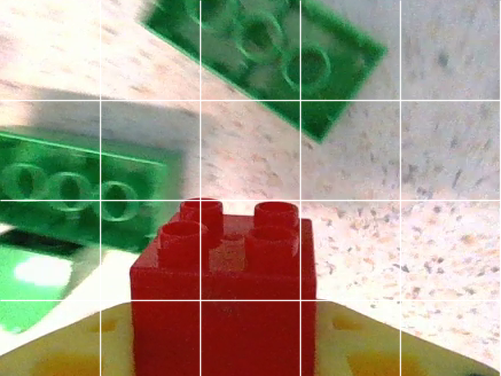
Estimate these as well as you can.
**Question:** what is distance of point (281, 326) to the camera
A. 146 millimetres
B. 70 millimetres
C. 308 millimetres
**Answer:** B

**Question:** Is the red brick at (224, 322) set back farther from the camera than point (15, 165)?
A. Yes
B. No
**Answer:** B

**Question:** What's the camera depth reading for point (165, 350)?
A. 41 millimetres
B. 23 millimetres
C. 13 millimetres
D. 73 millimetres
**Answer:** D

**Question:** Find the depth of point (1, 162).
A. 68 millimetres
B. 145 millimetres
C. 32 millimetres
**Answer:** B

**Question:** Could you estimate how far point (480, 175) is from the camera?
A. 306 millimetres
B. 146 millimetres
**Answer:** B

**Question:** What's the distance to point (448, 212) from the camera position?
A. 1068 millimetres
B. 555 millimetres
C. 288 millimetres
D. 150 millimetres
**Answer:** D

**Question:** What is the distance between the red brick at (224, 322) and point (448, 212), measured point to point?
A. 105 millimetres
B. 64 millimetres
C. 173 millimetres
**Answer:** A

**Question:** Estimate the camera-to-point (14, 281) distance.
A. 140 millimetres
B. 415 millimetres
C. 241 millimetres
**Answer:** A

